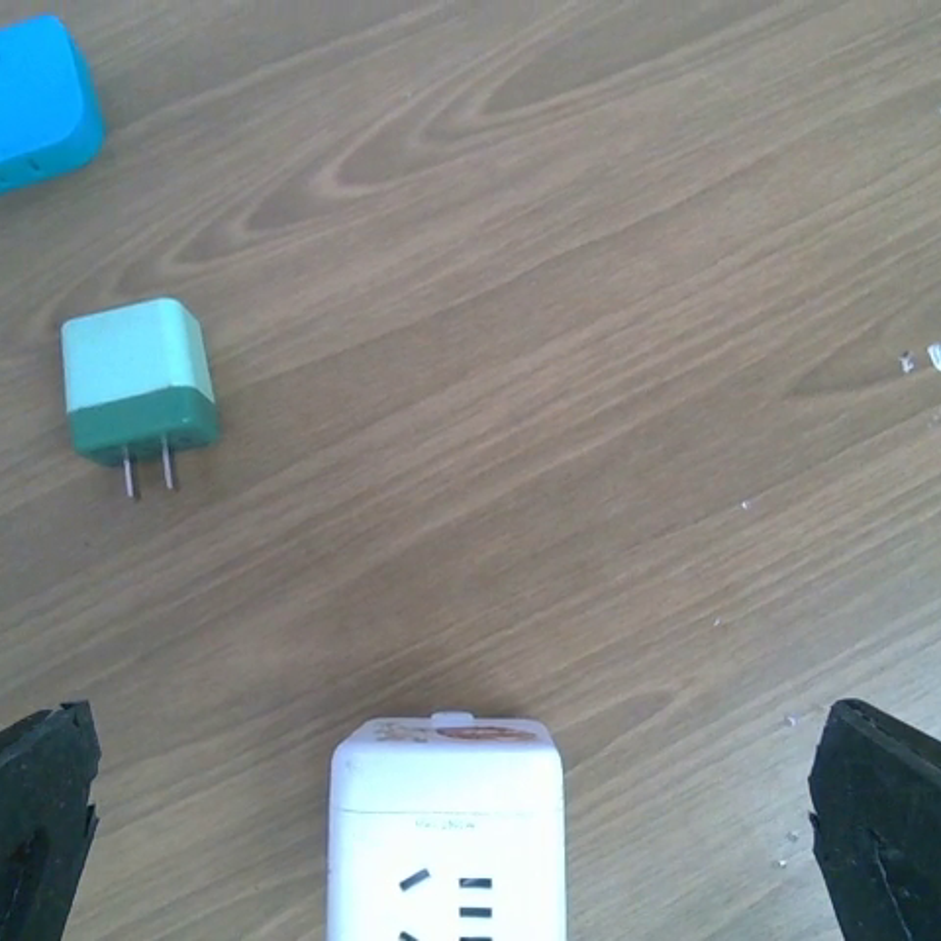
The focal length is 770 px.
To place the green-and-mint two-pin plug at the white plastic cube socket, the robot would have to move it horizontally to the right in the image.
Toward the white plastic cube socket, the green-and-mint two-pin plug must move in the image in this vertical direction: down.
